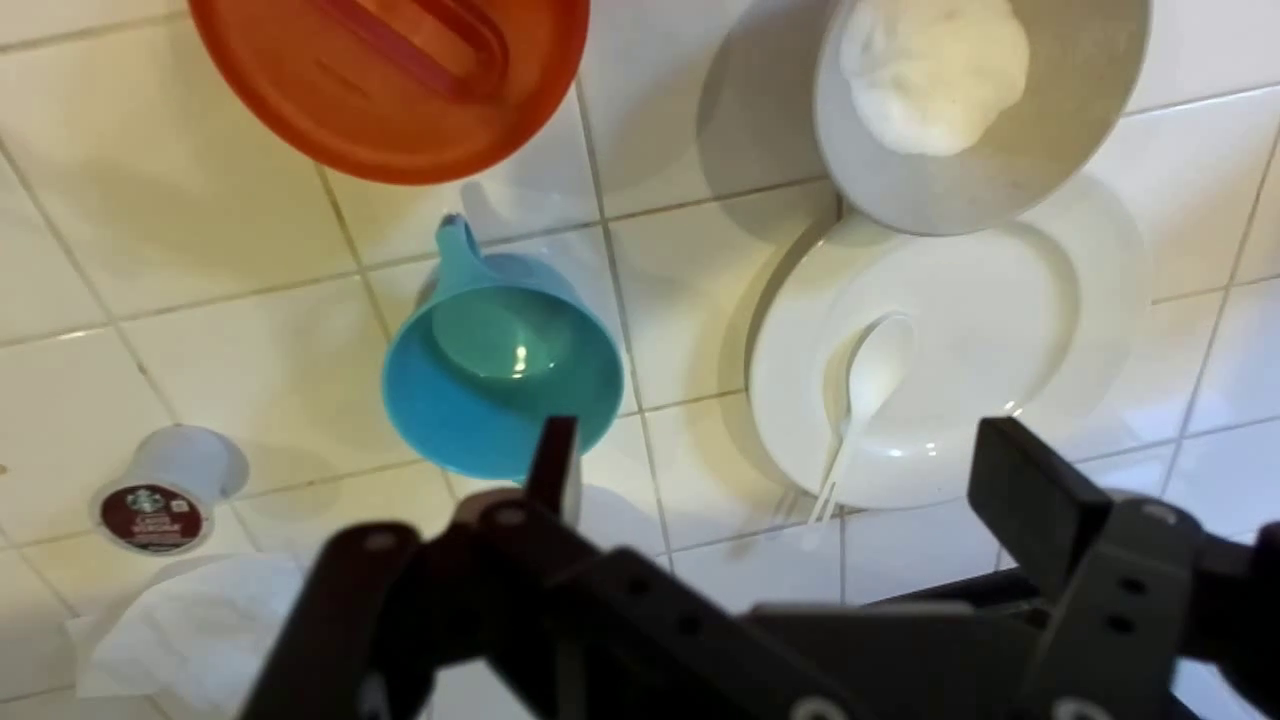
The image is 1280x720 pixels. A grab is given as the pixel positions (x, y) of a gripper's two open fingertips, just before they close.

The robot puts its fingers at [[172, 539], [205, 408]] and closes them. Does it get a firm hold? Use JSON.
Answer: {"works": true}

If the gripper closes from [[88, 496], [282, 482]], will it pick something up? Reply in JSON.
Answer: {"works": true}

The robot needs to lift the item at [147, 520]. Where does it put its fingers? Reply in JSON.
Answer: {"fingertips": [[98, 446], [256, 503]]}

